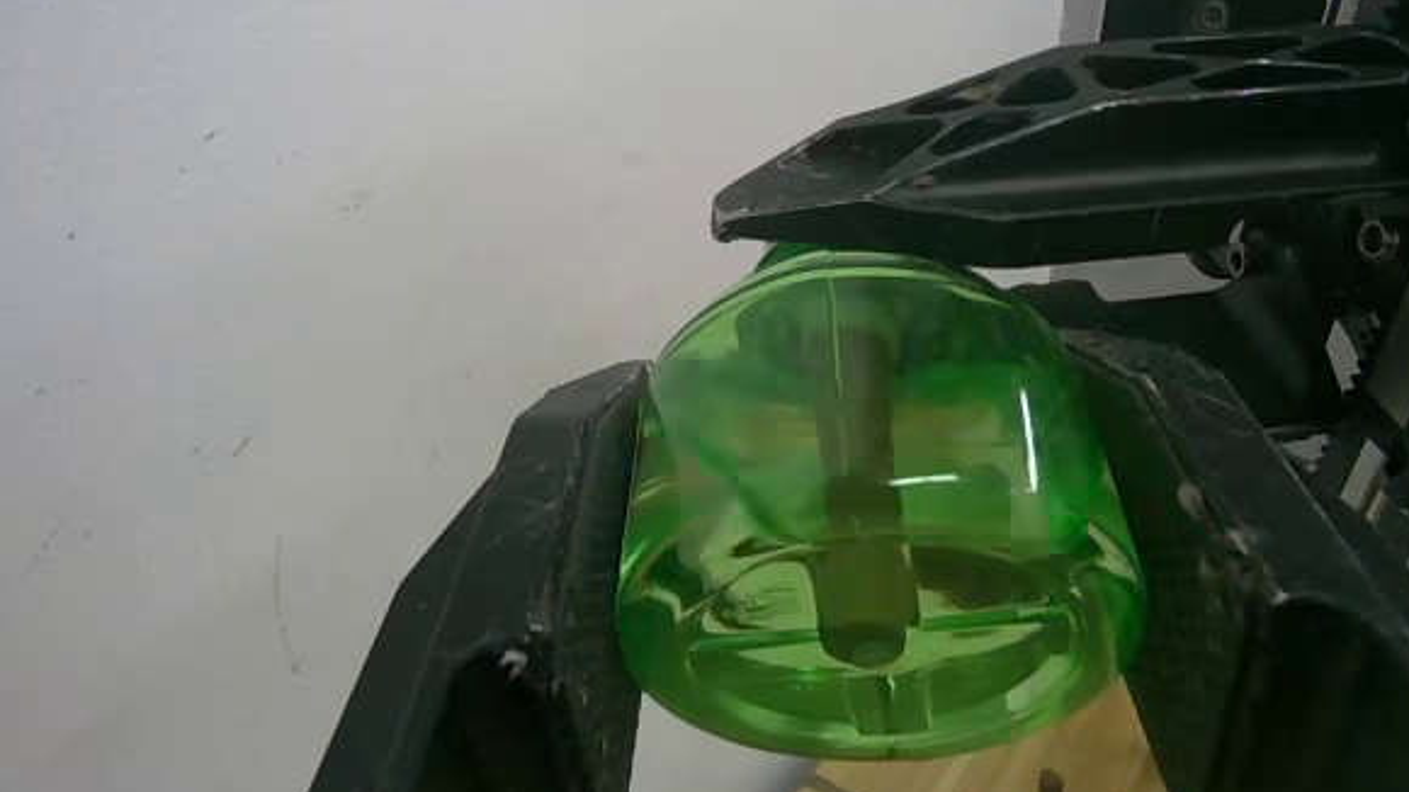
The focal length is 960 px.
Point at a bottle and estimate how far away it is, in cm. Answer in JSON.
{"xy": [878, 552], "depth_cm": 7.5}
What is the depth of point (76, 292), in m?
0.16
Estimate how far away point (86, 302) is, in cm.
16.4
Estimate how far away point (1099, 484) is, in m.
0.08
